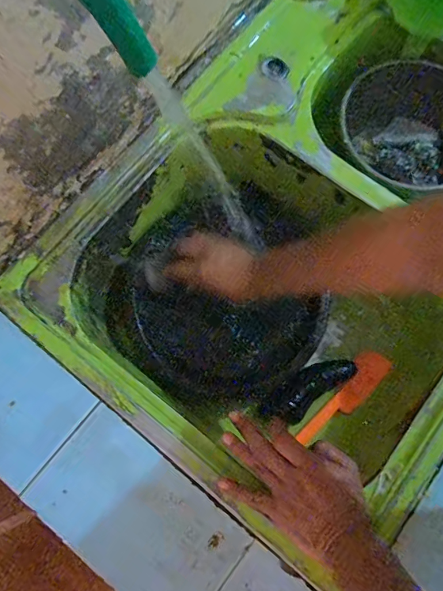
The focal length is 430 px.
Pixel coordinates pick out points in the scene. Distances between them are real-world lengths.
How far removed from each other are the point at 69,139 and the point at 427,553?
52.4 centimetres

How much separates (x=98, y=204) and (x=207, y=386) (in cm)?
26.9

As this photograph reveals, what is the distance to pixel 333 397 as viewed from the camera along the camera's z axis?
581mm

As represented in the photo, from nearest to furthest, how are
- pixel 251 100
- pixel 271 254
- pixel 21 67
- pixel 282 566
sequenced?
pixel 21 67 → pixel 282 566 → pixel 251 100 → pixel 271 254

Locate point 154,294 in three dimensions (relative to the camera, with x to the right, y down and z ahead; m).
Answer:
(-0.090, -0.001, 0.571)

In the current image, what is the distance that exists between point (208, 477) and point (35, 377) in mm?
203

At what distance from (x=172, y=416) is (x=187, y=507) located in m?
0.086

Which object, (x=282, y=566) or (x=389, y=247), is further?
(x=389, y=247)

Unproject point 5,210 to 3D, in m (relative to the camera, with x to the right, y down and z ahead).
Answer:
(-0.215, -0.085, 0.425)

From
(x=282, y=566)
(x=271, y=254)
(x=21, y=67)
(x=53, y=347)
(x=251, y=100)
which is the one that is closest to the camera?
(x=21, y=67)

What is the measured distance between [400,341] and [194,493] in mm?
338

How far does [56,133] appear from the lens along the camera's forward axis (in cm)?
41.2

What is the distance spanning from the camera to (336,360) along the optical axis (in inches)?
23.19

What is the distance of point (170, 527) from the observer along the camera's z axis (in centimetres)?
40.5

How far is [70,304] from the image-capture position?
1.570ft

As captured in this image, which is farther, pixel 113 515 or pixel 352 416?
pixel 352 416

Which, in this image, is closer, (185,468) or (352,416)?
(185,468)

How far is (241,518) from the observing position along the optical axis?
0.405 metres

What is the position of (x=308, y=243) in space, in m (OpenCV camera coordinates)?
(0.118, -0.070, 0.580)

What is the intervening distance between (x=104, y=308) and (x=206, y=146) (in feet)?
0.800

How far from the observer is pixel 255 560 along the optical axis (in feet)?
1.306

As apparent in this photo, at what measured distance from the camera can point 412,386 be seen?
567mm

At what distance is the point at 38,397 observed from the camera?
43.7cm
